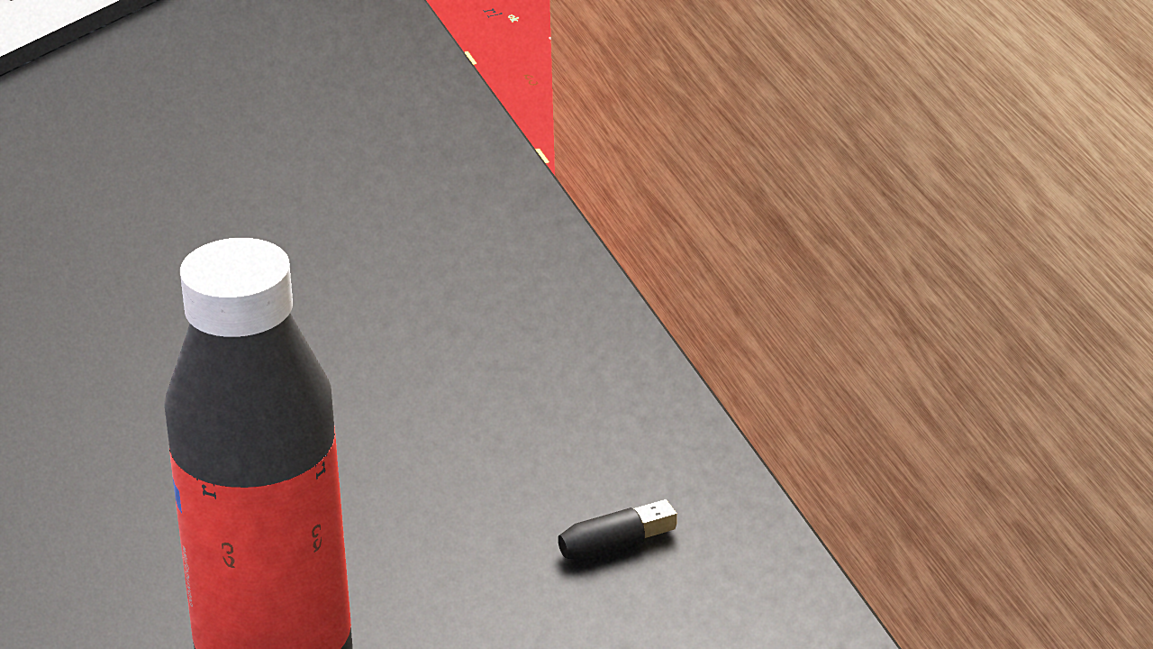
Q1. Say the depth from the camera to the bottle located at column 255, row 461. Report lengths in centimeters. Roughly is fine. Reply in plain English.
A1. Looks like 82 centimetres.

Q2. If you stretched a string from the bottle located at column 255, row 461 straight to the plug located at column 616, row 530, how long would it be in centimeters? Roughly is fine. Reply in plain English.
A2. The distance is about 15 centimetres.

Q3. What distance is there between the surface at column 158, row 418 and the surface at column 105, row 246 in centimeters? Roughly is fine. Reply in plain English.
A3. Best guess: 11 centimetres.

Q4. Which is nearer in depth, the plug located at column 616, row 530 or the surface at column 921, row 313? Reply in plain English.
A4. The plug located at column 616, row 530 is the nearer one.

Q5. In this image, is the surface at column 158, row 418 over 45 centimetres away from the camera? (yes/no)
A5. yes

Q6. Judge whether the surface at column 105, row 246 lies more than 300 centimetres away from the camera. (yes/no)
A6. no

